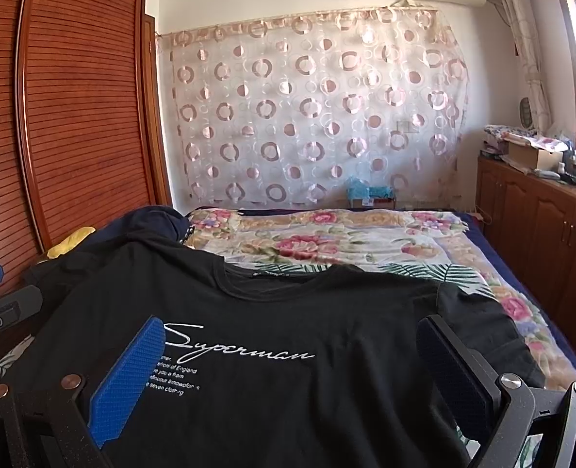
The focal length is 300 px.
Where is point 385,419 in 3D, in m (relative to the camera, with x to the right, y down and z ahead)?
(0.072, 0.138, 0.187)

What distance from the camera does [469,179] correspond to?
6.120 ft

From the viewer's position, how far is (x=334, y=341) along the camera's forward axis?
279 mm

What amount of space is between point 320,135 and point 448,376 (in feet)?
6.77

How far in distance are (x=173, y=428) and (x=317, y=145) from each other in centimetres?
201.7

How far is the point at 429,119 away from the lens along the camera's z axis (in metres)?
1.80

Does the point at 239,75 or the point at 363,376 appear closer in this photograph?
the point at 363,376

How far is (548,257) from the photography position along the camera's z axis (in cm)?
105.0

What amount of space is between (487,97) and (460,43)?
43.3 cm

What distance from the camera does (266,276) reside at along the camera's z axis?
41.5cm

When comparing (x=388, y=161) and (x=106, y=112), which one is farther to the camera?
(x=388, y=161)

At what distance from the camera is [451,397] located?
0.08m

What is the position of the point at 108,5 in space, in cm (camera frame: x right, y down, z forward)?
(-77.4, -98.6, 85.6)

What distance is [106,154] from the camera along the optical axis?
3.493 feet

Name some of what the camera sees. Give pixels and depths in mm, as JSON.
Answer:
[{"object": "floral bedspread", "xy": [341, 241], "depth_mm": 1171}]

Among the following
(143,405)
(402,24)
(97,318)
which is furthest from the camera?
(402,24)

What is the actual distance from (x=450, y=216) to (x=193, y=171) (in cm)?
184.1

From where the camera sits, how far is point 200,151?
2210mm
